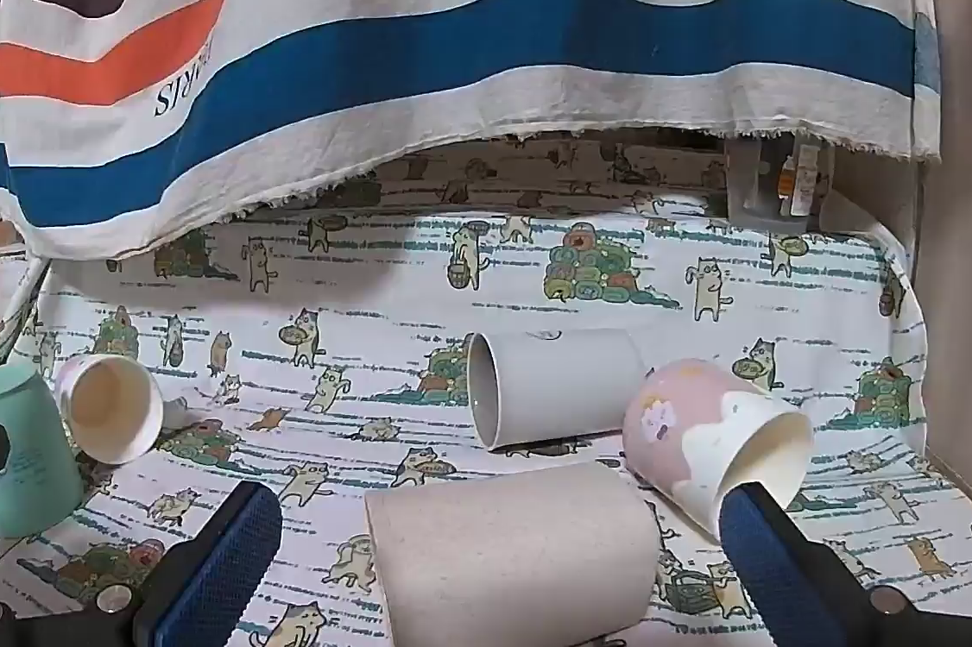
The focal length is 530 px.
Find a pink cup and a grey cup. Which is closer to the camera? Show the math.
Pink cup: at (710, 441), depth: about 24.7 cm
Grey cup: at (554, 385), depth: about 33.9 cm
Compare the depths: 24.7 < 33.9
Answer: pink cup
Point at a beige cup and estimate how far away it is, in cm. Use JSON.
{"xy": [515, 566], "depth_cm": 16.7}
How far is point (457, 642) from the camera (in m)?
0.17
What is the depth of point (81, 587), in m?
0.19
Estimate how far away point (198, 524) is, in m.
0.26
